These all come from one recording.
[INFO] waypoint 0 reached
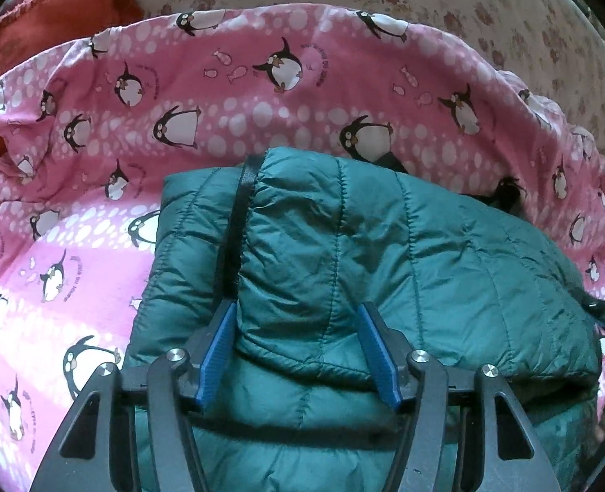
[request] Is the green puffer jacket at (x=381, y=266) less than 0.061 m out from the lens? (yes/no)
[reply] no
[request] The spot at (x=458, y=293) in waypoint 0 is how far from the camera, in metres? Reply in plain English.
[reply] Measured from the camera, the spot at (x=458, y=293) in waypoint 0 is 0.115 m away.
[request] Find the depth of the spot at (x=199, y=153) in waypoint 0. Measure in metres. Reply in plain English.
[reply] The spot at (x=199, y=153) in waypoint 0 is at a depth of 0.223 m.
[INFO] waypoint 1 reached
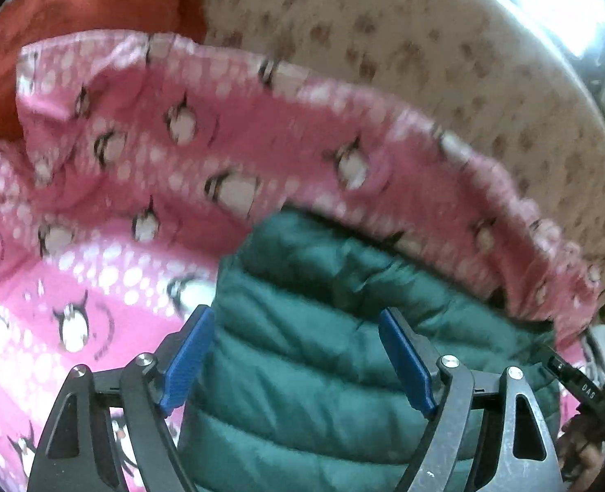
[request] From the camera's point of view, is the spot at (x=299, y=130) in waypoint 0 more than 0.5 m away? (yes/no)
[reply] no
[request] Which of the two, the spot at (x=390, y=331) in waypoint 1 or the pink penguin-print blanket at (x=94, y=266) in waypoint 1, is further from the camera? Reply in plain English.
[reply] Depth comparison of the spot at (x=390, y=331) in waypoint 1 and the pink penguin-print blanket at (x=94, y=266) in waypoint 1: the farther is the pink penguin-print blanket at (x=94, y=266) in waypoint 1.
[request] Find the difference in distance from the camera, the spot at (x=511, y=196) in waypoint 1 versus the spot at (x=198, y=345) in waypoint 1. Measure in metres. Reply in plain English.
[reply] Seen from the camera, the spot at (x=511, y=196) in waypoint 1 lies further off than the spot at (x=198, y=345) in waypoint 1 by about 0.120 m.
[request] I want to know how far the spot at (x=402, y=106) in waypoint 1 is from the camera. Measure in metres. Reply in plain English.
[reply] The camera depth at the spot at (x=402, y=106) in waypoint 1 is 0.221 m.
